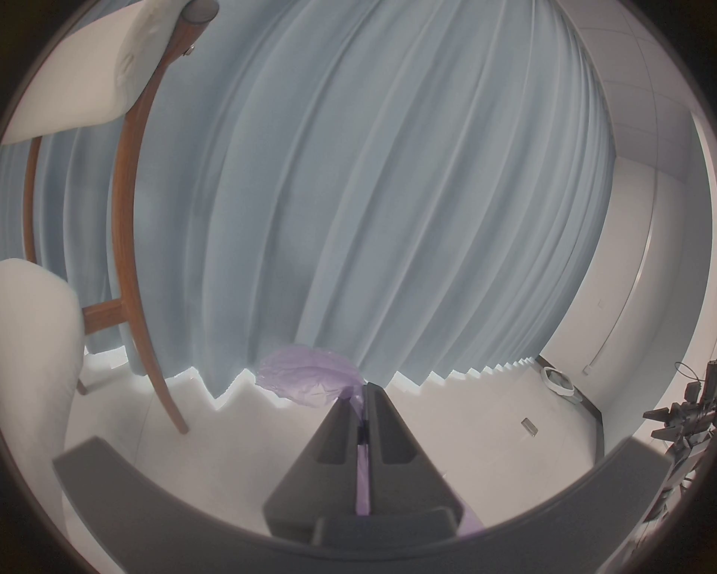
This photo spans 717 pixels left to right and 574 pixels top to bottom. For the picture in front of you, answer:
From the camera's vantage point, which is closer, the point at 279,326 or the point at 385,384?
the point at 279,326

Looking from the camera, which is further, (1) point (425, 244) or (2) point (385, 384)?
(2) point (385, 384)

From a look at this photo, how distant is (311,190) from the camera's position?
34.3 centimetres

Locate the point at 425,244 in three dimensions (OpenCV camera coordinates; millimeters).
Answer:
(195, -126, 532)

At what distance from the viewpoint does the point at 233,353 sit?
0.44 metres

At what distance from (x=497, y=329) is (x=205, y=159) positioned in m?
1.27

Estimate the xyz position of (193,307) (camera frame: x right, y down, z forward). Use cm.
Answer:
(-37.2, 4.5, 35.6)

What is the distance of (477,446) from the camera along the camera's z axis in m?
0.56

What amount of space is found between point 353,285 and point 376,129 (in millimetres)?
352

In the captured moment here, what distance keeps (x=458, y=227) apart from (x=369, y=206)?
0.843 ft

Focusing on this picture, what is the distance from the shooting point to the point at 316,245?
0.36 metres

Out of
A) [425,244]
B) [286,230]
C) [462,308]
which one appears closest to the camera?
[286,230]

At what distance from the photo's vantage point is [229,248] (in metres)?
0.30

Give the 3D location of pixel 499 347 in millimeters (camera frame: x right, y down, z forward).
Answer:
(861, 359, 983)

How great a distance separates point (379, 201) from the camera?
43.6 cm

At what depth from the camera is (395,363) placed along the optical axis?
2.094 ft

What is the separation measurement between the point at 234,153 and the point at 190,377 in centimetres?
60.3

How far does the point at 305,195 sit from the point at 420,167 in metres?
0.27

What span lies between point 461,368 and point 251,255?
112.1cm

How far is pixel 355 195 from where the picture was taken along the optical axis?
0.35 meters

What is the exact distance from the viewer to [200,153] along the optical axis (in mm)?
256

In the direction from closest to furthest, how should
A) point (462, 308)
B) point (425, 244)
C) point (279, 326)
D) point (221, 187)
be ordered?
point (221, 187) → point (279, 326) → point (425, 244) → point (462, 308)

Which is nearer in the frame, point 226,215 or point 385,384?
point 226,215
